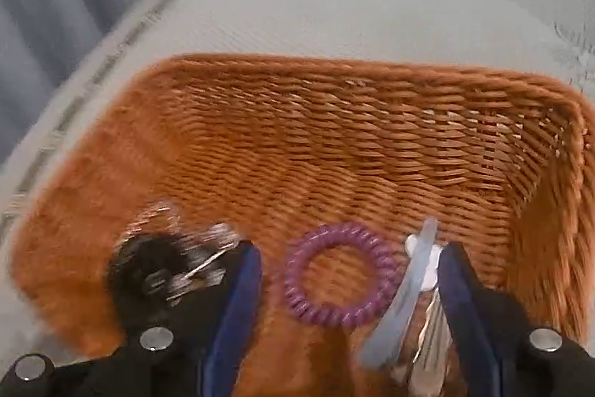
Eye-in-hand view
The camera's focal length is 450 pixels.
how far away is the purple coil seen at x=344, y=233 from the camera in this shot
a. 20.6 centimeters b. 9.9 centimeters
a
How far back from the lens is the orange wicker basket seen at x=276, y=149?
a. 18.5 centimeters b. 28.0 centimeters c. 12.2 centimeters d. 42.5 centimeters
b
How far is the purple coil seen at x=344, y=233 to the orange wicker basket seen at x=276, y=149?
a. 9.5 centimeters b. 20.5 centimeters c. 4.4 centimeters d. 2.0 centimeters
a
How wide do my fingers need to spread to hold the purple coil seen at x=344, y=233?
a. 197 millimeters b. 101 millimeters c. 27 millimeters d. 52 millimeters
d
